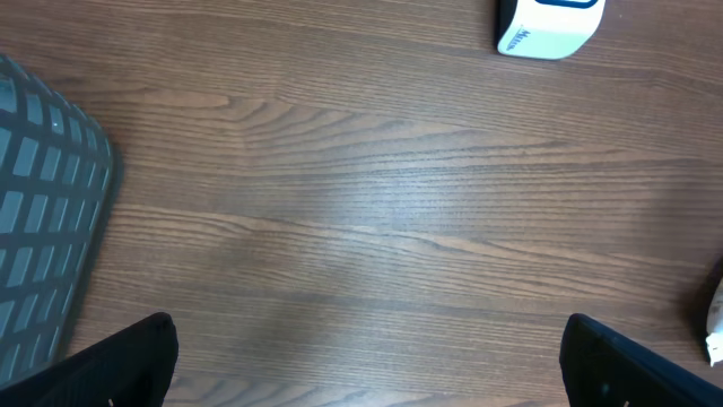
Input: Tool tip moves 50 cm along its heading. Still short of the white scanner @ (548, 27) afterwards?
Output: Nope
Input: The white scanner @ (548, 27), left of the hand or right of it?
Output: Right
